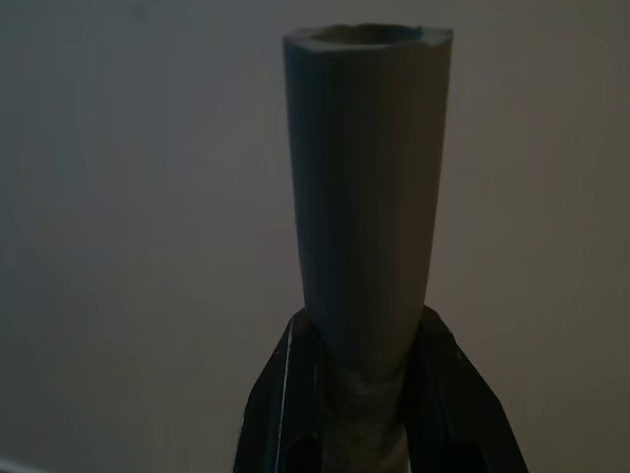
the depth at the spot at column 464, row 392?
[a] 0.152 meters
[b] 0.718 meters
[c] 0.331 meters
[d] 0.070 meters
d

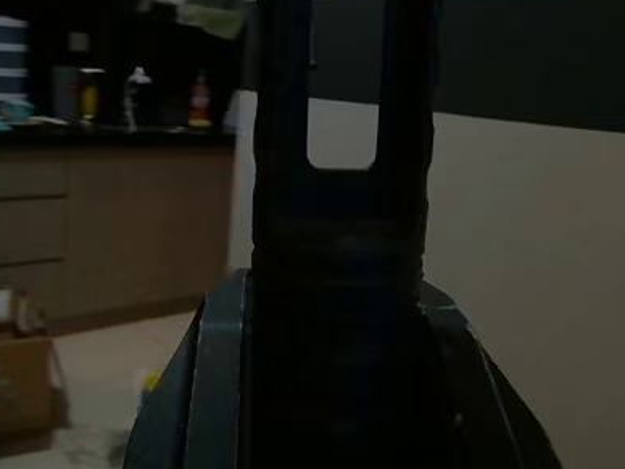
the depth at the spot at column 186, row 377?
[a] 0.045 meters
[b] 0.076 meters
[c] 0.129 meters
b

